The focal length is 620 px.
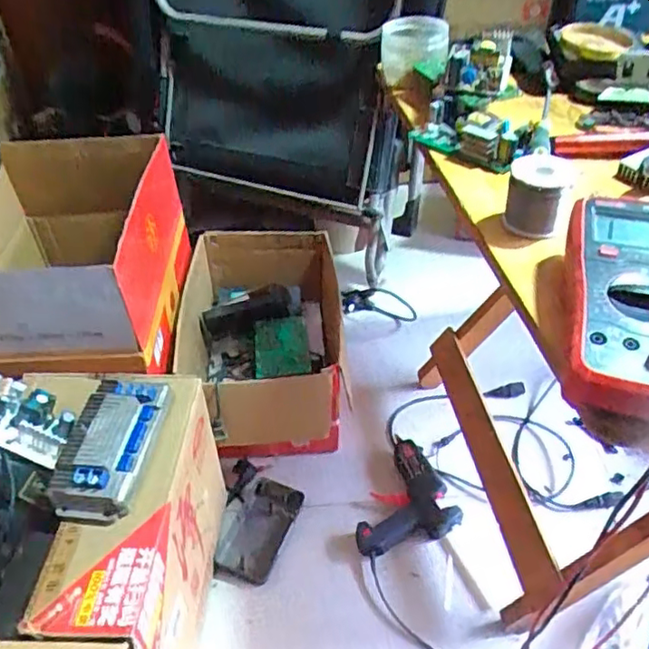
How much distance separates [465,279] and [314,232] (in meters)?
0.444

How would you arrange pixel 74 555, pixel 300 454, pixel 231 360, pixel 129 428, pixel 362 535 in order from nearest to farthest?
pixel 74 555 → pixel 129 428 → pixel 362 535 → pixel 300 454 → pixel 231 360

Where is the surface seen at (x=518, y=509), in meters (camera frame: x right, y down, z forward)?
(0.296, 0.283, 0.942)

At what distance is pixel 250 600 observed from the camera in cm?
85.4

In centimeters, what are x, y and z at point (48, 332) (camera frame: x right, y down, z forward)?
(-36.2, 1.0, 80.9)

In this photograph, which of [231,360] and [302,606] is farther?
[231,360]

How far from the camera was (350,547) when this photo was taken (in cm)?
90.7

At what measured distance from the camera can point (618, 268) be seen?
0.420 m

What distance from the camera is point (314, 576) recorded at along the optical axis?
88.3 centimetres

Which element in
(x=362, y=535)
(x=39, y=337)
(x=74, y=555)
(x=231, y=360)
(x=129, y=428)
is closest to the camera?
(x=74, y=555)

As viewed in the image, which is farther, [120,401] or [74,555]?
[120,401]

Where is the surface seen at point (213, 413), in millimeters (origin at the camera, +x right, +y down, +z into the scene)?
(-160, 128, 887)

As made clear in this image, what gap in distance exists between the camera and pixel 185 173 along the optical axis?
4.293ft

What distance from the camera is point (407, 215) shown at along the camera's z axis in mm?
1234

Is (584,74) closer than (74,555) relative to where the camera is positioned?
No

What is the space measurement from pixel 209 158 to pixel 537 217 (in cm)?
93.5

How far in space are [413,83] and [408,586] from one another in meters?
0.677

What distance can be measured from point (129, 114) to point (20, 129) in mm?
345

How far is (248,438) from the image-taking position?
91.4cm

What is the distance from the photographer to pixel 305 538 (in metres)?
0.918

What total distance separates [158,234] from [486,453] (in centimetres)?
64.3

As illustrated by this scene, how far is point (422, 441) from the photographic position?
1031mm

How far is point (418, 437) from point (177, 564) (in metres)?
0.484
